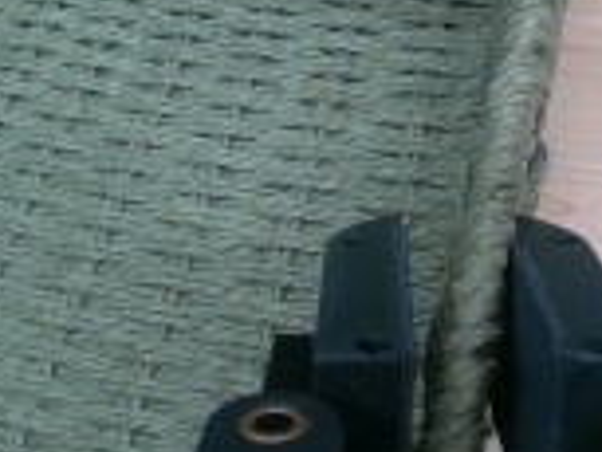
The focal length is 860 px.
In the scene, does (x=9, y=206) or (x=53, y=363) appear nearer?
(x=53, y=363)

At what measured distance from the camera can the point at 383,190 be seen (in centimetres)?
23.5

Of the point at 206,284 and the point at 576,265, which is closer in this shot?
the point at 576,265

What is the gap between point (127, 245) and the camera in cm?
23.7

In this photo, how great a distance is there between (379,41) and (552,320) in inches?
7.58

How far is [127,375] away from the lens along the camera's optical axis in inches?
8.60

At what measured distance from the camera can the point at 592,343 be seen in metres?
0.079

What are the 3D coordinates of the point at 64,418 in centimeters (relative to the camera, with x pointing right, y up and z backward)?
(-5.8, -4.8, -21.5)

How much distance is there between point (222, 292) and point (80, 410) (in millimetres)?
46

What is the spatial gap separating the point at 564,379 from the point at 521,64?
0.074 metres

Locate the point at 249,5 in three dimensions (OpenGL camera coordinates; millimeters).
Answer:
(-16, 71, -280)

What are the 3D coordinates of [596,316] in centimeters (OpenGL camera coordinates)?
(2.9, -0.9, -8.3)

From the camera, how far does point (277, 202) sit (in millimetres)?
238

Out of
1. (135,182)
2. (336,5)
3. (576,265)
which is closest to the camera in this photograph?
(576,265)

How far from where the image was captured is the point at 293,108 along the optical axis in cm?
25.4

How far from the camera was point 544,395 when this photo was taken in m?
0.081

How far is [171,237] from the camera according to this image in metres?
0.236

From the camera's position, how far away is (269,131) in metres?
0.251

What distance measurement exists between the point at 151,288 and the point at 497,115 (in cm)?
12.6

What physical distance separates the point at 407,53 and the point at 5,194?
12.5 cm

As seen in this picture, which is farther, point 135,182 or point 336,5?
point 336,5

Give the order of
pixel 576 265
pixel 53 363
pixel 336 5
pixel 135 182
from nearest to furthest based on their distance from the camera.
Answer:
1. pixel 576 265
2. pixel 53 363
3. pixel 135 182
4. pixel 336 5

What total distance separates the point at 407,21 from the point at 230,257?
95 mm
